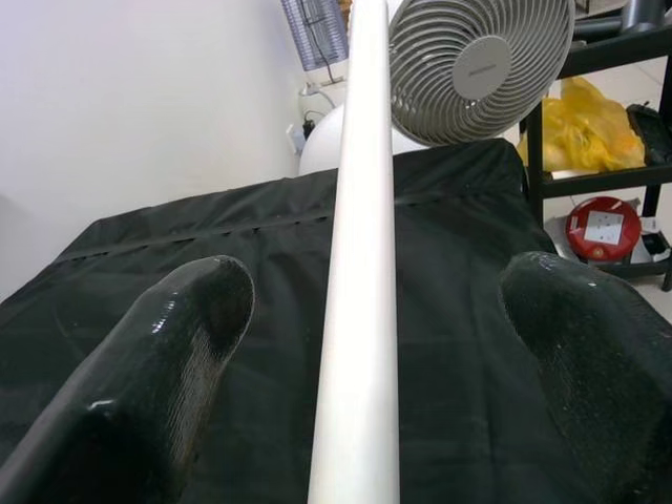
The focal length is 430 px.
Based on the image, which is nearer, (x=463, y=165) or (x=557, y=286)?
(x=557, y=286)

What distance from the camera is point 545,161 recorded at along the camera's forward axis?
3.168 ft

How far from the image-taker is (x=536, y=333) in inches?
3.51

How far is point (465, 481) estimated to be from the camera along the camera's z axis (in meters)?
0.205

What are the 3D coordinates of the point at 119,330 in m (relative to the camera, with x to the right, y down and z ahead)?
(-0.035, 0.013, 0.065)

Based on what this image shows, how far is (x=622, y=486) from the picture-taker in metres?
0.064

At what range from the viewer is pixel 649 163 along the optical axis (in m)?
0.905

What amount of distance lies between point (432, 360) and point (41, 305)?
0.437 m

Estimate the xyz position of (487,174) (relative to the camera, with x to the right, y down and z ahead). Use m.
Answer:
(0.162, -0.082, 0.468)

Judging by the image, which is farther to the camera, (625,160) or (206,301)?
(625,160)

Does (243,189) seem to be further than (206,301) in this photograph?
Yes

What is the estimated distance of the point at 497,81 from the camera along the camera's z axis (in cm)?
51.0

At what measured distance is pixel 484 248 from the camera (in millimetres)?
361

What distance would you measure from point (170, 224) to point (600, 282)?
0.551 m

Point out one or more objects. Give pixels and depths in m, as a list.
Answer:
- yellow bag (588, 126): 0.925 m
- grey fan (484, 62): 0.489 m

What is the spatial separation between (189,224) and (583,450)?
0.526 meters

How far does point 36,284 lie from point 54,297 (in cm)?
6.6

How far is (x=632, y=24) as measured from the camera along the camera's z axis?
787 mm
